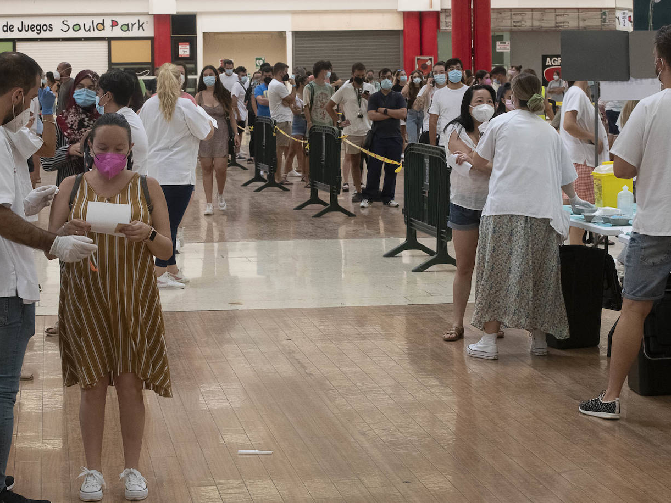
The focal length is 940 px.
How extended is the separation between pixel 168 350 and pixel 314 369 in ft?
3.35

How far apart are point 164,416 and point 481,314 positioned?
78.6 inches

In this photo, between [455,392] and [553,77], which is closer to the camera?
[455,392]

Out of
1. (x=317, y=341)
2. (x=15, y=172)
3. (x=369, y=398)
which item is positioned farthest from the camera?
(x=317, y=341)

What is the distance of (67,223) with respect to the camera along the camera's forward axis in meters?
3.49

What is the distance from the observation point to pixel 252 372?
539 centimetres

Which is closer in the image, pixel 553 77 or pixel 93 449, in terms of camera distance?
pixel 93 449

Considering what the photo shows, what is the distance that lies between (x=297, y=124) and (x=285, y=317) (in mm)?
8206

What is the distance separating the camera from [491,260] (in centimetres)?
548

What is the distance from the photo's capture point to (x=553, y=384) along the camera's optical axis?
17.0ft

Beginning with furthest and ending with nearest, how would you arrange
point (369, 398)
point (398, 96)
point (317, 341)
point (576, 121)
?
point (398, 96)
point (576, 121)
point (317, 341)
point (369, 398)

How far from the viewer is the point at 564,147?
5.50 m

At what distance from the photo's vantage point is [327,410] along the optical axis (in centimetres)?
475

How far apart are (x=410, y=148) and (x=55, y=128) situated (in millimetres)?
4385

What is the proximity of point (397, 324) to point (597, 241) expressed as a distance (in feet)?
5.73

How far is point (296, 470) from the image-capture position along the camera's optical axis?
398 centimetres

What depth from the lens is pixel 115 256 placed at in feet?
11.7

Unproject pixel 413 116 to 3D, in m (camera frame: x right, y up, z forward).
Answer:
(1.21, 2.10, 14.59)

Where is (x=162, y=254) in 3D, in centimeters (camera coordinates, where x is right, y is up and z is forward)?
(-67, -1, 364)

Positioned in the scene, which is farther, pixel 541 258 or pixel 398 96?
pixel 398 96

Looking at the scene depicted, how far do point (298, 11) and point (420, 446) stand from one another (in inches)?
1151

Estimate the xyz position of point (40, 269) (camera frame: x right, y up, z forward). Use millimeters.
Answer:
(-2669, -162, 8451)

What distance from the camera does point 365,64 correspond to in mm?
33141
